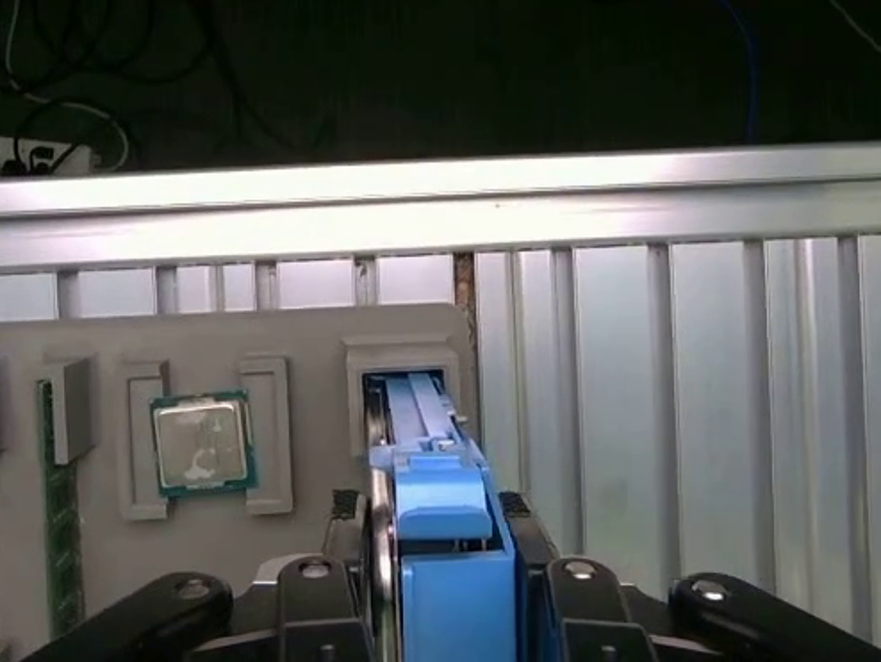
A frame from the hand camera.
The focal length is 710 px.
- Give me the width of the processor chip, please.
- Around 3.6 centimetres, I'd say.
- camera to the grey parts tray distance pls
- Somewhere near 27.3 centimetres.
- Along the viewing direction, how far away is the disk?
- 13.0 centimetres.
